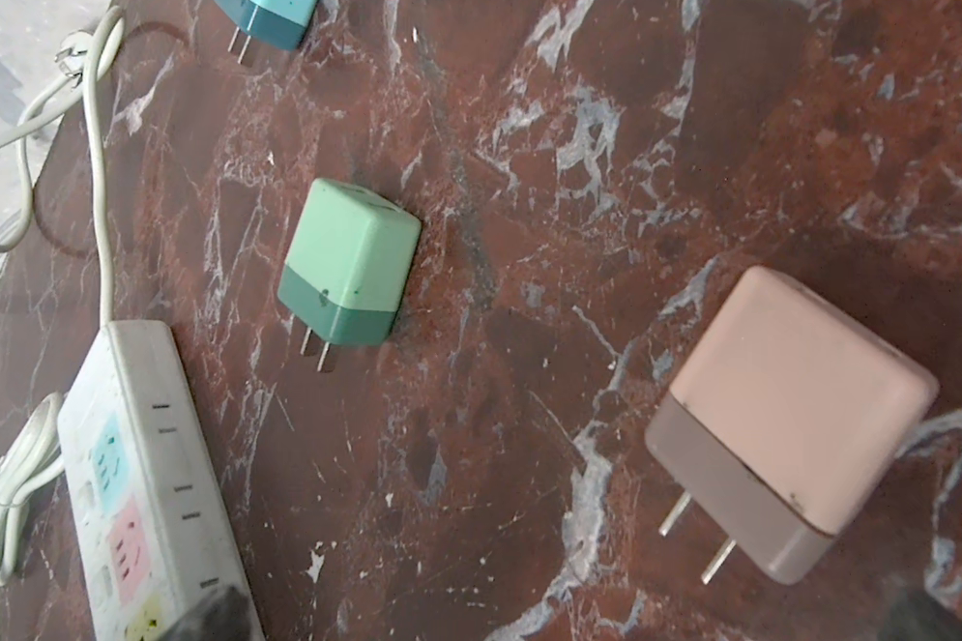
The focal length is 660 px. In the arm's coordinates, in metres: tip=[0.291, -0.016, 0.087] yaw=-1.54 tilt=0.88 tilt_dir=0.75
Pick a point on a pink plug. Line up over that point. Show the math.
Pink plug: pixel (788, 414)
Spot straight below the gripper: (709, 536)
Offset right in the picture ≈ 0.018 m
Offset up in the picture ≈ 0.023 m
Picture right, in the arm's axes = (cos(yaw), sin(yaw)) = (cos(-1.54), sin(-1.54)) = (0.031, -1.000)
Picture up, in the arm's axes = (-sin(yaw), cos(yaw)) = (1.000, 0.031)
Move = offset right × picture right + offset up × picture up = 0.018 × (0.031, -1.000) + 0.023 × (1.000, 0.031) = (0.024, -0.017) m
Target = tip + move = (0.291, -0.016) + (0.024, -0.017) = (0.315, -0.033) m
Length of the move = √(0.024² + (-0.017)²) = 0.029 m
Already lined up (within 0.02 m)? 0.029 ≥ 0.02, so no
